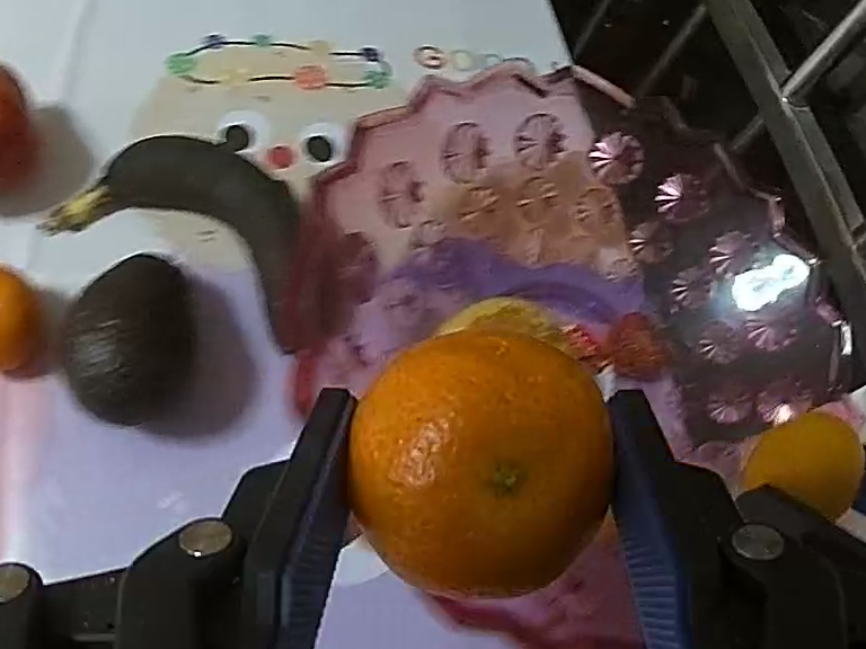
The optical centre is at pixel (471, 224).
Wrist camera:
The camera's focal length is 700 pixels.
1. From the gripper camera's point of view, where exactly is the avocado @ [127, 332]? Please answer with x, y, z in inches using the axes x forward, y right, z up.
(9.1, -5.0, -1.4)
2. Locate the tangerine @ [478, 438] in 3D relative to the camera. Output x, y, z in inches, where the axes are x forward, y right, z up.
(3.8, 0.0, -1.1)
